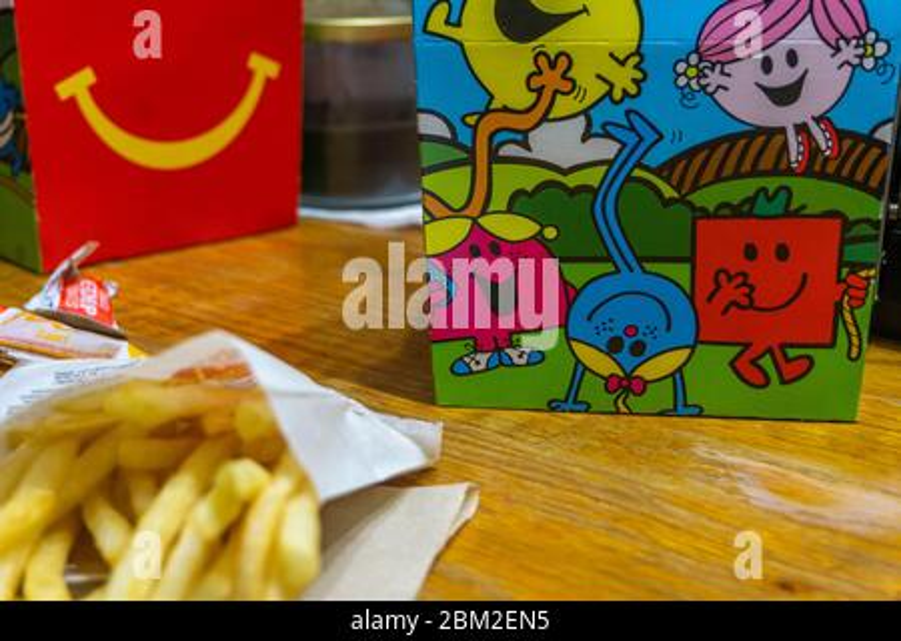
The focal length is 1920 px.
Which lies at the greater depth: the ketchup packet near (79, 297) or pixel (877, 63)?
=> ketchup packet near (79, 297)
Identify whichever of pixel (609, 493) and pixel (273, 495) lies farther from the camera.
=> pixel (609, 493)
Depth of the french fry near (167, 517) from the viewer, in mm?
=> 497
